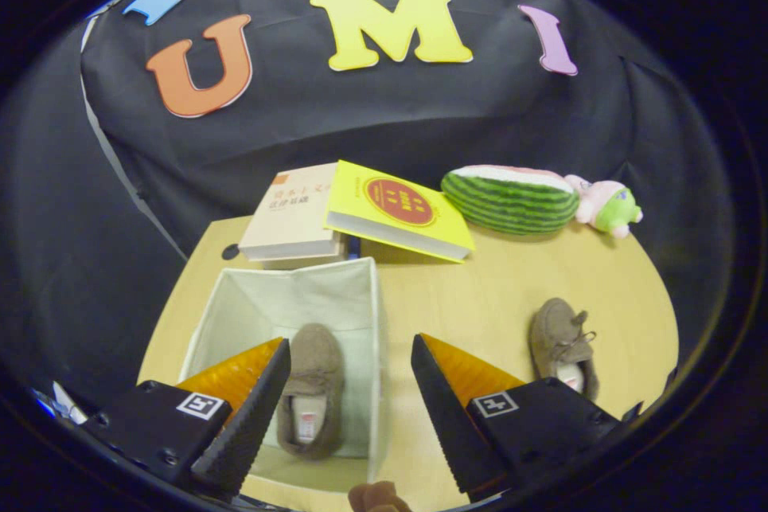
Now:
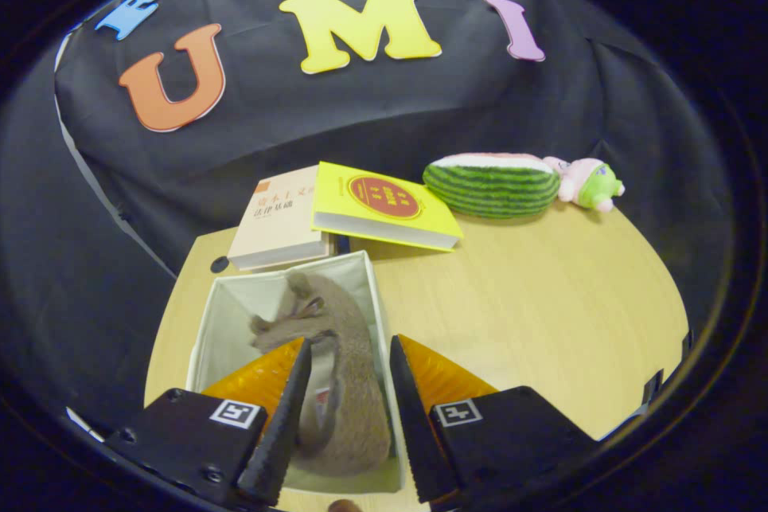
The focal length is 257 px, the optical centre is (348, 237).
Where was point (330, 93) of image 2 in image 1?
[356, 92]
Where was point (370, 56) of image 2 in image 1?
[399, 57]
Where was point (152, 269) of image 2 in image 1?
[164, 249]
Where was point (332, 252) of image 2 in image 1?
[342, 251]
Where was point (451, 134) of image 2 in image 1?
[475, 143]
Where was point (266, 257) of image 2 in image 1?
[276, 251]
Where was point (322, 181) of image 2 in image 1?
[339, 180]
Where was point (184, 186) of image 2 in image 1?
[203, 173]
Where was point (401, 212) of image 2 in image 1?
[415, 218]
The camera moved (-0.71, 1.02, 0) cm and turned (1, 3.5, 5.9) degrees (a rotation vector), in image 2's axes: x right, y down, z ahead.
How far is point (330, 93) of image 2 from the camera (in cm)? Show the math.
Match in image 1: (356, 92)
Lens distortion: too large to triangulate
Estimated depth ≈ 51.3 cm
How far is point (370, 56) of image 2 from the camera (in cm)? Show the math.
Match in image 1: (399, 57)
Lens distortion: too large to triangulate
Estimated depth ≈ 45.0 cm
